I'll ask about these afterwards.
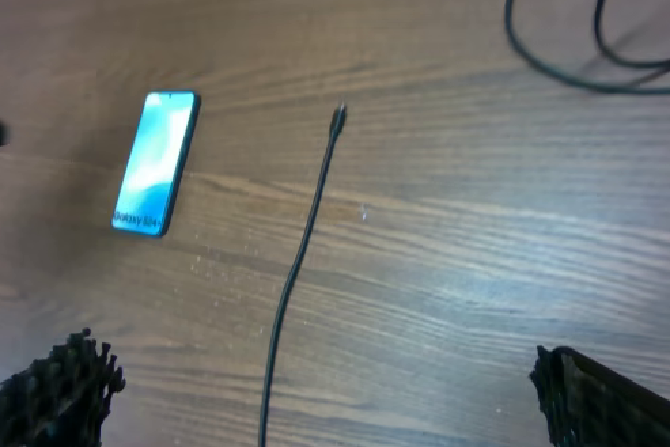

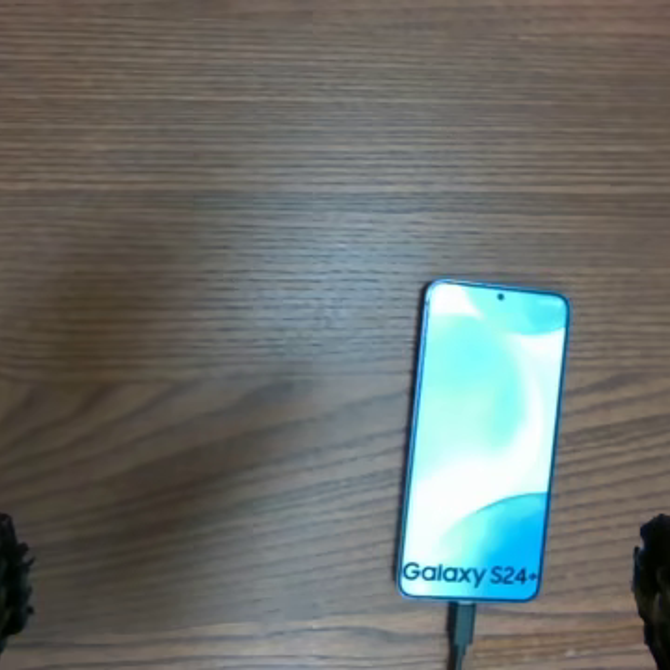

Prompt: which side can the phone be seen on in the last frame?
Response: Right.

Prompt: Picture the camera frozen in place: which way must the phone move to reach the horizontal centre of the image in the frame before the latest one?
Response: Right.

